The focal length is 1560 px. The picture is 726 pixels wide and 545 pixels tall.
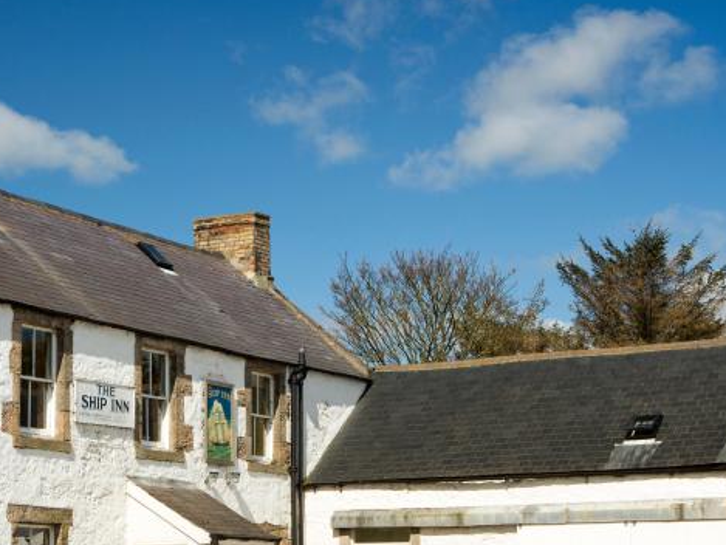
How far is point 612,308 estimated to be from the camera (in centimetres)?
4304

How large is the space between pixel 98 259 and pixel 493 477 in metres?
7.11

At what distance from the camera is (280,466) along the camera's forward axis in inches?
1021

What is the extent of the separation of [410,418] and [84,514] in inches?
307

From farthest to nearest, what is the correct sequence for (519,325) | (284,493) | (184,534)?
(519,325)
(284,493)
(184,534)

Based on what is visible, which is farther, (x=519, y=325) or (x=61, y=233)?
(x=519, y=325)

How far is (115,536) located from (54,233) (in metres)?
5.29

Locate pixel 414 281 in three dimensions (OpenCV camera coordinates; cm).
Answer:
(149, 26, 4610)

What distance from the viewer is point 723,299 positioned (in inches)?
1689

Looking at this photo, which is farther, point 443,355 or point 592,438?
point 443,355

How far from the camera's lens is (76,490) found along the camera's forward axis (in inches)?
834

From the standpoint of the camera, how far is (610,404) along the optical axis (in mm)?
25729

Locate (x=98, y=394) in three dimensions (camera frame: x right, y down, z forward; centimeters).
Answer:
(-371, 170, 2171)

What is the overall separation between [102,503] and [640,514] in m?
7.92

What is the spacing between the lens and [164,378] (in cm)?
2346

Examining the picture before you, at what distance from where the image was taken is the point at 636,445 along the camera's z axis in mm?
24315

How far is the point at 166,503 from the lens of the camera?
2191cm

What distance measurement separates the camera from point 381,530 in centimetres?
2570

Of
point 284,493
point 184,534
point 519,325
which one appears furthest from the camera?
point 519,325

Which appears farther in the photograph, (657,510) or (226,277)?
(226,277)

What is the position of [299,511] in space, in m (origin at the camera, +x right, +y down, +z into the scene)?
(-1.07, 4.04, 26.34)

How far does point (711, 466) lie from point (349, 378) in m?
7.63

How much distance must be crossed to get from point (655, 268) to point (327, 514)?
19.0m
